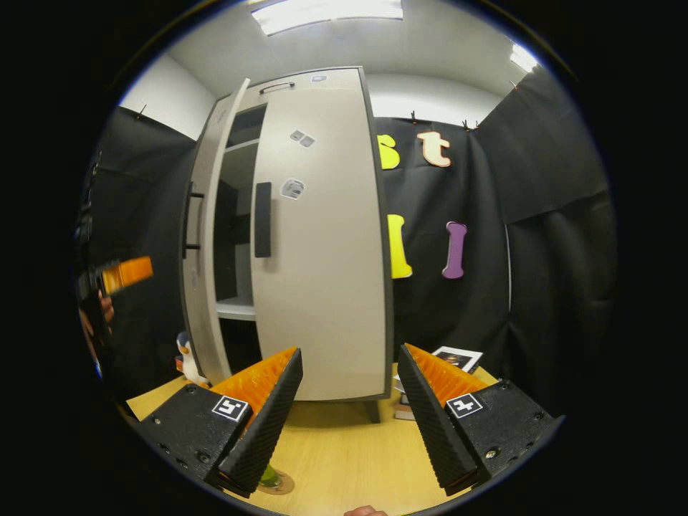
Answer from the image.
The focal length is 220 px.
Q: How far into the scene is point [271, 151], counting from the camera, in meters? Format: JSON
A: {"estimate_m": 0.336}
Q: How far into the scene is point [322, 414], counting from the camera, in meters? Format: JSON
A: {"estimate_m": 0.397}
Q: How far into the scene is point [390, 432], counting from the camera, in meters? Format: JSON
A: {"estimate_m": 0.295}
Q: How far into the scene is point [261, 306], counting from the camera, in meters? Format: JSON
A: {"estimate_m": 0.324}
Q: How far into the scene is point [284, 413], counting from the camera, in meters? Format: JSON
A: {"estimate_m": 0.084}
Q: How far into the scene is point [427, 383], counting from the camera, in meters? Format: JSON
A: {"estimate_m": 0.088}
